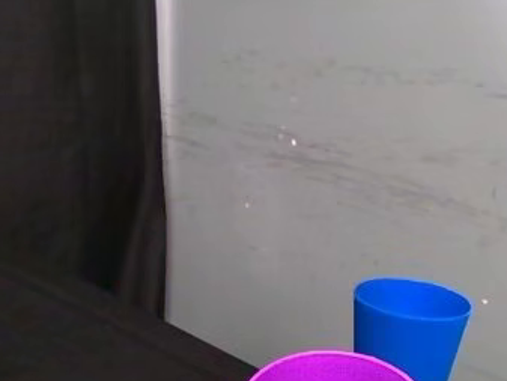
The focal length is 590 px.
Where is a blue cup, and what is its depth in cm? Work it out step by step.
Pixel: (411, 323)
Endpoints: (354, 320), (456, 352)
Span in pixels = √((456 - 354)² + (352 - 320)²) = 107 px
Physical span ≈ 5.5 cm
Depth = focal length · physical span / span in pixels = 590 · 5.5 / 107 = 30.3 cm
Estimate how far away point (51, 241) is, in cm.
93.3
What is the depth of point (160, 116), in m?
1.024
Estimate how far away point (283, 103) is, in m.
0.866
